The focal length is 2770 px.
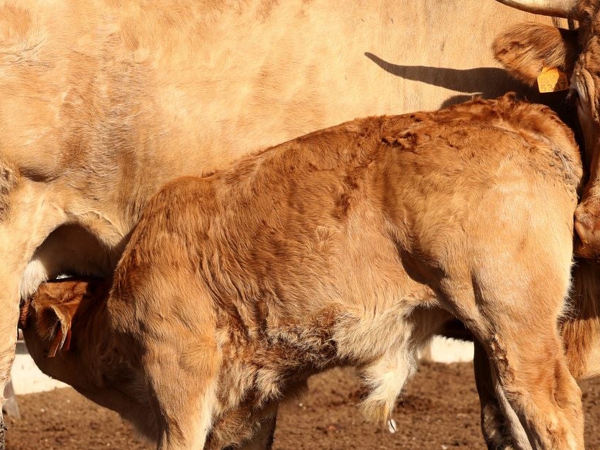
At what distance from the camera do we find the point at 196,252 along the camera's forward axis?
10.4 meters

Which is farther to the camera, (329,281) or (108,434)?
(108,434)

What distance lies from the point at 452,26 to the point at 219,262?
182 centimetres

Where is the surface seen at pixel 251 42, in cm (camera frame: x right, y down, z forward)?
(-19, -74, 1123)

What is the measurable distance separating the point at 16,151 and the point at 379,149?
4.99 ft

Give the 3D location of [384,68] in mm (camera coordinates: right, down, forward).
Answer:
(348, -642, 11393)

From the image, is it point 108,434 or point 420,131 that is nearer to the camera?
point 420,131

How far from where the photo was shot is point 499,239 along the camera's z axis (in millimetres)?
9593

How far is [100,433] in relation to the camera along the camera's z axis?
22.1 meters

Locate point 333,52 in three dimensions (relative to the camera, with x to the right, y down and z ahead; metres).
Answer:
(0.14, -0.71, 11.33)

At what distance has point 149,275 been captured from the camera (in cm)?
1046

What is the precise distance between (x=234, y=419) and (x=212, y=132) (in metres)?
1.21

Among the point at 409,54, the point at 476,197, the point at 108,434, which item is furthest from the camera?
the point at 108,434

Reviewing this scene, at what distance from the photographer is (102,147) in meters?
11.0

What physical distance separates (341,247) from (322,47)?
5.14ft

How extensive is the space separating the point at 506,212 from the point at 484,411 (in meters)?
2.07

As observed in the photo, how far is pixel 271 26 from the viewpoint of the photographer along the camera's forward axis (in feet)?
37.1

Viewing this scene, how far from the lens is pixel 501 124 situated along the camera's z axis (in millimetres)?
10341

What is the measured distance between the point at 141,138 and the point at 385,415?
1641mm

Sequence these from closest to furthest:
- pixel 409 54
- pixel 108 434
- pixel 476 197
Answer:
pixel 476 197 < pixel 409 54 < pixel 108 434

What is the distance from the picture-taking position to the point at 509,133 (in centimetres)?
1018

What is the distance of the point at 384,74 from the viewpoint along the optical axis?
37.4 ft
